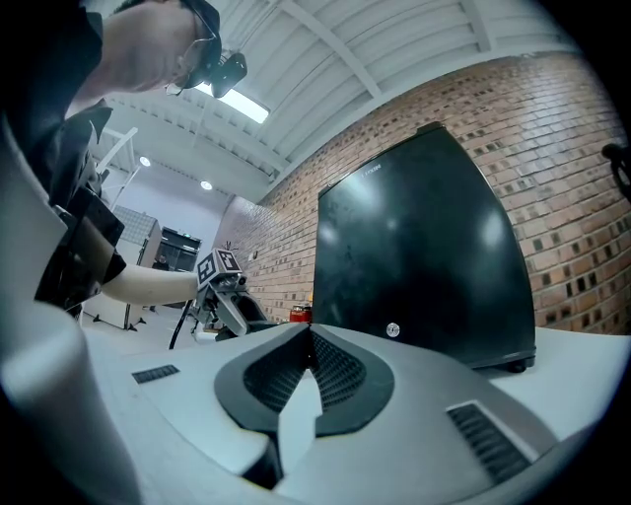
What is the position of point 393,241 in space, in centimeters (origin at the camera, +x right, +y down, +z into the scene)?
(14.4, -1.7, 24.9)

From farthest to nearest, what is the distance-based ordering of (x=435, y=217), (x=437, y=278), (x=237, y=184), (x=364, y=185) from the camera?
1. (x=237, y=184)
2. (x=364, y=185)
3. (x=435, y=217)
4. (x=437, y=278)

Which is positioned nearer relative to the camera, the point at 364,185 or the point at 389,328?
the point at 389,328

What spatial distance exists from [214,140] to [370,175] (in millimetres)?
2563

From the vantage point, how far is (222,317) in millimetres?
231

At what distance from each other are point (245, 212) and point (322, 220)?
9.487 ft

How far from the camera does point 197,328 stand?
203.1 cm

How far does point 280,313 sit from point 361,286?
954 millimetres

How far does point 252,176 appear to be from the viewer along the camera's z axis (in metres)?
2.16

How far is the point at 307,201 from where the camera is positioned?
4.210ft

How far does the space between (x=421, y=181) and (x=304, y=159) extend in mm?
1766

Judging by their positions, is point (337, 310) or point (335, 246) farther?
point (335, 246)

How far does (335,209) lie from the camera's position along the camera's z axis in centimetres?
39.9

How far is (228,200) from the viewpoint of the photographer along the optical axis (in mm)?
5696

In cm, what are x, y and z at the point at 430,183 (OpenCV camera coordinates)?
(21.3, -12.2, 21.9)

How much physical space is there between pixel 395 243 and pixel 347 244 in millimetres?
111

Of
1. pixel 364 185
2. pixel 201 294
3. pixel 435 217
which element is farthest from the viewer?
pixel 364 185

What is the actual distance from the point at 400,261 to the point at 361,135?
1302mm

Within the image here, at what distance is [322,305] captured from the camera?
0.33m

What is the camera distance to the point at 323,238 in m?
0.41

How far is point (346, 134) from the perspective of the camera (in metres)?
1.19

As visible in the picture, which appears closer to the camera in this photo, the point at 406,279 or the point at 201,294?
the point at 406,279

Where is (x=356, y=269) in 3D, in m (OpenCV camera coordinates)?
(0.086, 0.039, 0.293)
